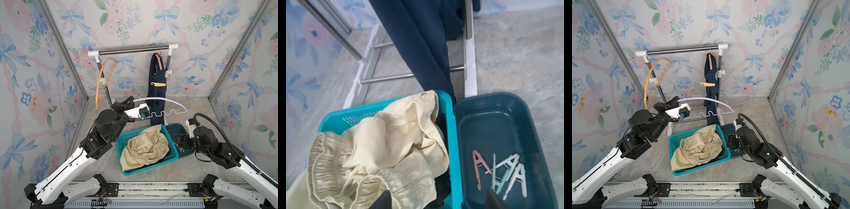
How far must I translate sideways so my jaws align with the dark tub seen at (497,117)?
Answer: 140 mm right.
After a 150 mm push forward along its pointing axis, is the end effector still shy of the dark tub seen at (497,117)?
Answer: Yep.
